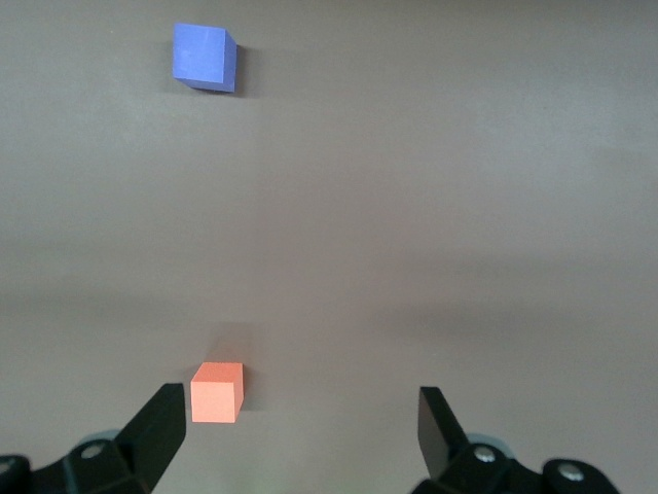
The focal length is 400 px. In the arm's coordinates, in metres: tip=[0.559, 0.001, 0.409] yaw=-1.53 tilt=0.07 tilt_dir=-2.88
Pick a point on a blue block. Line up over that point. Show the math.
Blue block: at (204, 48)
Where the gripper would land: (316, 238)
Gap right in the image ≈ -0.128 m
Gap up in the image ≈ 0.235 m
Image right, in the arm's axes = (cos(yaw), sin(yaw)) = (cos(-1.53), sin(-1.53)) = (0.041, -0.999)
Image up, in the arm's axes = (-sin(yaw), cos(yaw)) = (0.999, 0.041)
Move = gap right * image right + gap up * image up = -0.128 * (0.041, -0.999) + 0.235 * (0.999, 0.041) = (0.230, 0.138) m
Goal = tip + move = (0.559, 0.001) + (0.230, 0.138) = (0.789, 0.139) m
Distance to move = sqrt(0.230^2 + 0.138^2) = 0.268 m
Lined up before the move (within 0.02 m)? 0.268 >= 0.02, so no
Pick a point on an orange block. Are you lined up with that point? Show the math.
Orange block: at (218, 391)
Where the gripper would land: (316, 238)
Gap right in the image ≈ -0.139 m
Gap up in the image ≈ -0.204 m
Image right, in the arm's axes = (cos(yaw), sin(yaw)) = (cos(-1.53), sin(-1.53)) = (0.041, -0.999)
Image up, in the arm's axes = (-sin(yaw), cos(yaw)) = (0.999, 0.041)
Move = gap right * image right + gap up * image up = -0.139 * (0.041, -0.999) + (-0.204) * (0.999, 0.041) = (-0.209, 0.130) m
Goal = tip + move = (0.559, 0.001) + (-0.209, 0.130) = (0.350, 0.131) m
Distance to move = sqrt((-0.209)^2 + 0.130^2) = 0.246 m
Lined up (within 0.02 m)? 0.246 >= 0.02, so no
